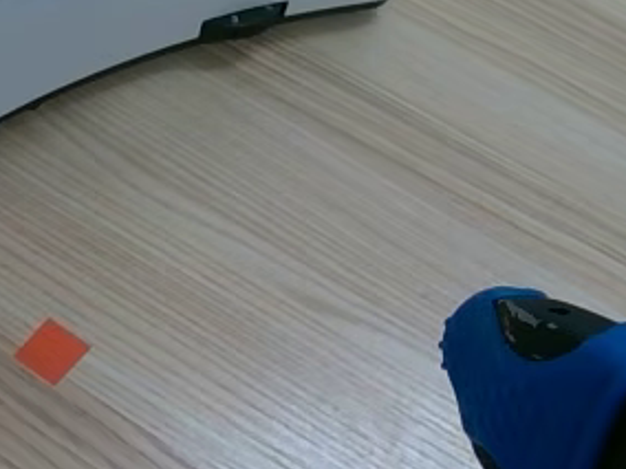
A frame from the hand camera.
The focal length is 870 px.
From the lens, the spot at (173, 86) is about 37.0 cm away.
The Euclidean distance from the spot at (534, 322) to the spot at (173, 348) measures 22.0 cm.
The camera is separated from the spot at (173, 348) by 30.5 cm.
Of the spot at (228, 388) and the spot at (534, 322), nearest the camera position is the spot at (534, 322).
